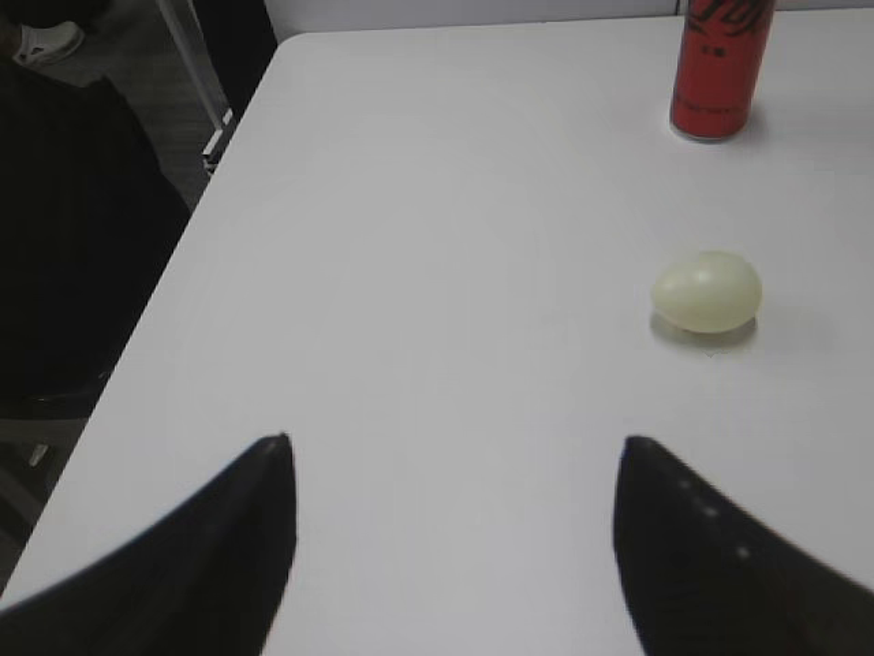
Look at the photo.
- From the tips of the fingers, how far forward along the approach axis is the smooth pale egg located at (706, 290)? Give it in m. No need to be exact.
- 0.24 meters
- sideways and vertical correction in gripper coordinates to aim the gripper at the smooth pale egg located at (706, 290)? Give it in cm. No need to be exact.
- 14 centimeters to the right, 5 centimeters down
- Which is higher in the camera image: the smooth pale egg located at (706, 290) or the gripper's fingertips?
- the smooth pale egg located at (706, 290)
